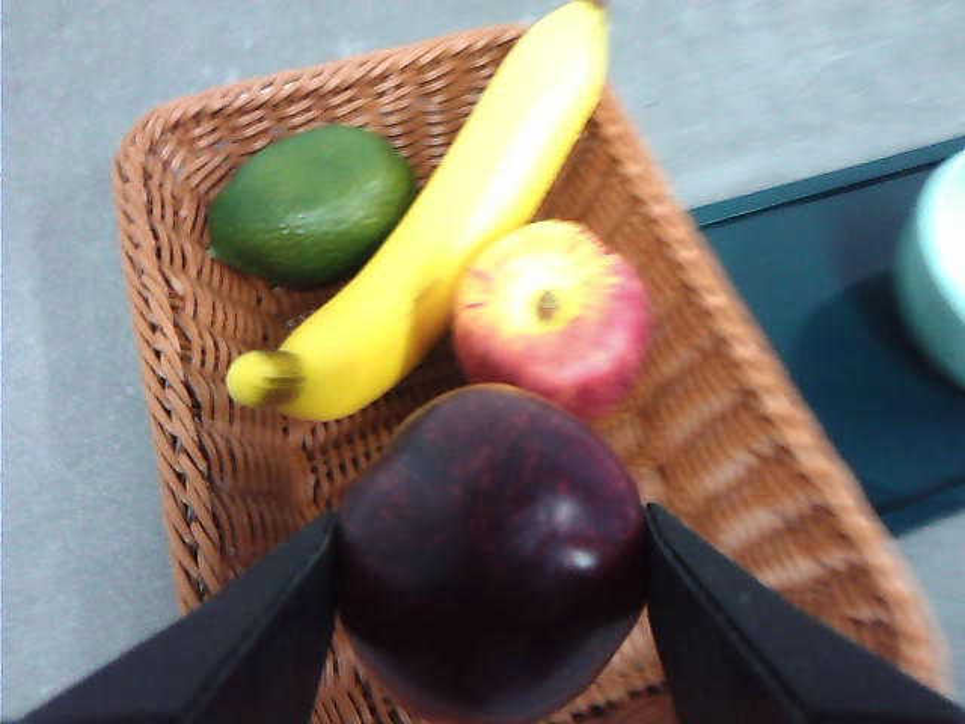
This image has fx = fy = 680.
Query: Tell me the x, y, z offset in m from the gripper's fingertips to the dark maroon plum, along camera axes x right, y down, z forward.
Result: (-0.001, -0.005, -0.027)
